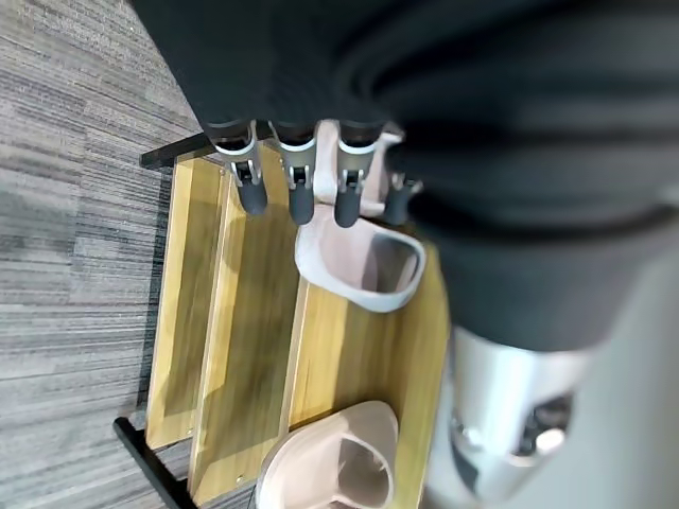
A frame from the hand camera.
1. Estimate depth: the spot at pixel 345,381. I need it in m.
Depth: 0.406 m.
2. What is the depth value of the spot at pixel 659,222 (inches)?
That's 2.5 in.
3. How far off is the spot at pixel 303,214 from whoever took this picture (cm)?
16.5 cm, roughly.
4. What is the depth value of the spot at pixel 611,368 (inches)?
Looks like 14.5 in.
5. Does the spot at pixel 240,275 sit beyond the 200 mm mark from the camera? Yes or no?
Yes.
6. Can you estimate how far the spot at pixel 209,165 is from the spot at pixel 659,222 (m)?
Around 0.613 m, point to point.
